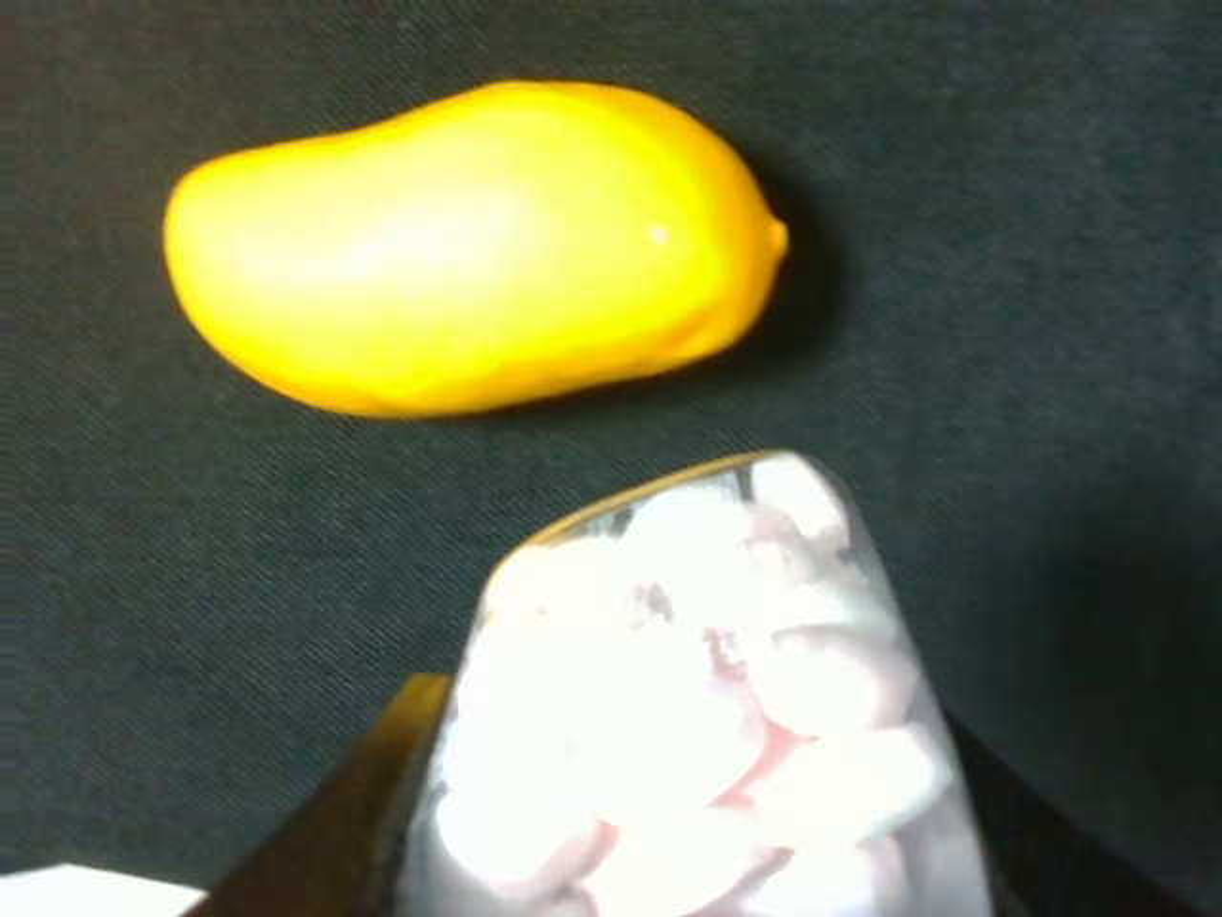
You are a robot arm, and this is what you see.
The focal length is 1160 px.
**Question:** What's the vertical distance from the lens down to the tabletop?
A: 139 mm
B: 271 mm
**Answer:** B

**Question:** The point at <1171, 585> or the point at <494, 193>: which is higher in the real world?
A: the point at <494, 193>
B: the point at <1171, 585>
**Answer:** A

